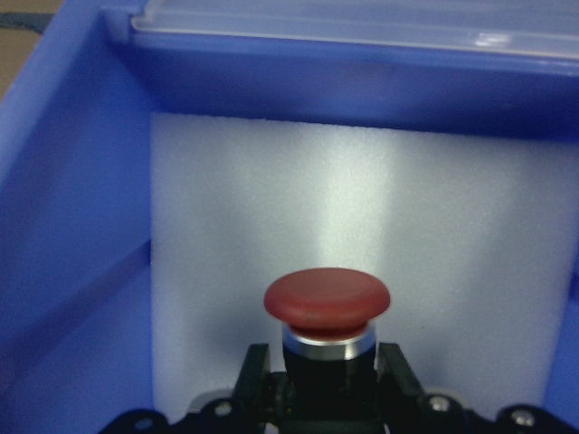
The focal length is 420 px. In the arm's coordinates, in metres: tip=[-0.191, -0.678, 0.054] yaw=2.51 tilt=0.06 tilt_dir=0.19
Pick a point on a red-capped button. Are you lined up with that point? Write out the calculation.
Red-capped button: at (322, 302)
Going straight down, the gripper lands at: (322, 368)
Error right in the picture ≈ 0.000 m
Error up in the picture ≈ 0.034 m
Picture right, in the arm's axes = (cos(yaw), sin(yaw)) = (cos(2.51), sin(2.51)) = (-0.807, 0.590)
Picture up, in the arm's axes = (-sin(yaw), cos(yaw)) = (-0.590, -0.807)
Move = error right × picture right + error up × picture up = 0.000 × (-0.807, 0.590) + 0.034 × (-0.590, -0.807) = (-0.020, -0.027) m
Goal = tip + move = (-0.191, -0.678) + (-0.020, -0.027) = (-0.211, -0.705) m
Length of the move = √((-0.020)² + (-0.027)²) = 0.034 m
Lined up (within 0.02 m)? 0.034 ≥ 0.02, so no
